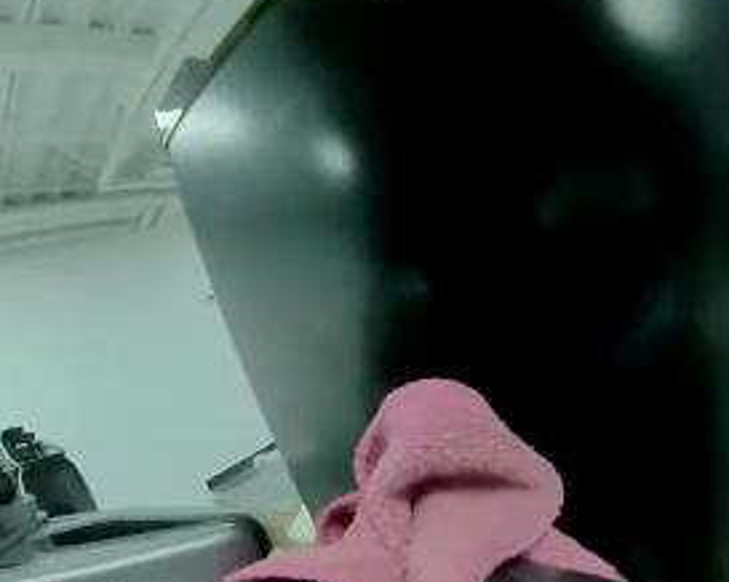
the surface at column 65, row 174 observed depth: 268.8cm
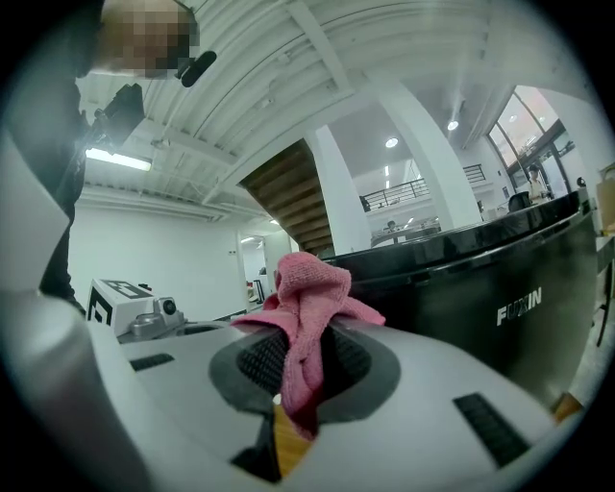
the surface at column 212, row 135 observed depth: 142.3cm
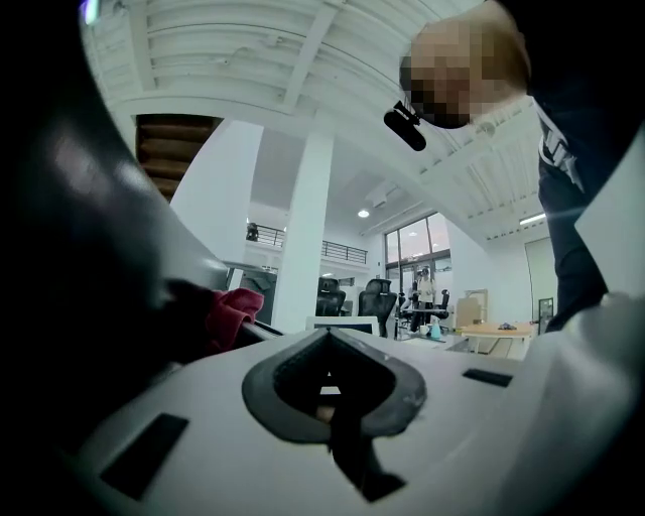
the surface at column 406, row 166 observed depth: 173.4cm
